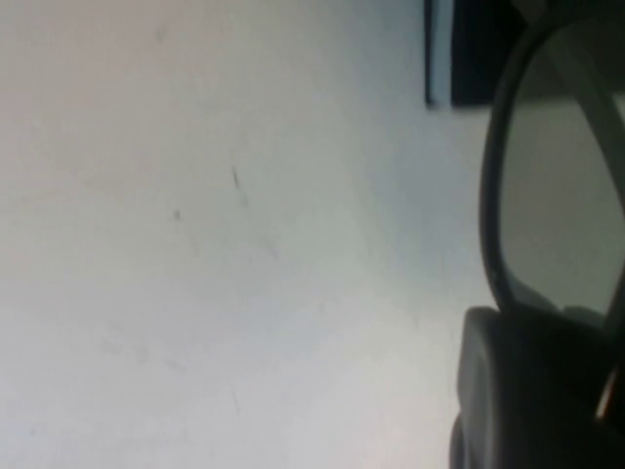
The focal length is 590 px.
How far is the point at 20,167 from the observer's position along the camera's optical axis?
21.3 centimetres

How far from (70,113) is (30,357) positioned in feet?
0.319

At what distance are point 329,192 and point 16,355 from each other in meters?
0.138

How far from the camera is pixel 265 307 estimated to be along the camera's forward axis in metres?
0.234

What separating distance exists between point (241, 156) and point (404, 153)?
0.060m

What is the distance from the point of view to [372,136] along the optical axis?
21.5cm

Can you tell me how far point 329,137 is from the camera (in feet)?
0.704

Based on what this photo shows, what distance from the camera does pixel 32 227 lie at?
22.0 cm

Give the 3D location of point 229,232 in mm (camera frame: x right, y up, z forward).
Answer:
(-30, 6, 224)

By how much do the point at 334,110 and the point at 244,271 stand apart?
6.9 cm

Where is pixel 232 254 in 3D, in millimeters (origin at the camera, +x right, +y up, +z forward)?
(-30, -3, 226)

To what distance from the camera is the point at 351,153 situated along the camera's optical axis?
217 mm

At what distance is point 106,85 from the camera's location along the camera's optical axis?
0.675 ft

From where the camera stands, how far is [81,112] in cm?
20.8

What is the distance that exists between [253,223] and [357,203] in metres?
0.040

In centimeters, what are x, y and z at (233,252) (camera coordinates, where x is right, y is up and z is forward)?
(-2.9, -0.2, 22.6)

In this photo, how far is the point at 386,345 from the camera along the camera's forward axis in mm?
240
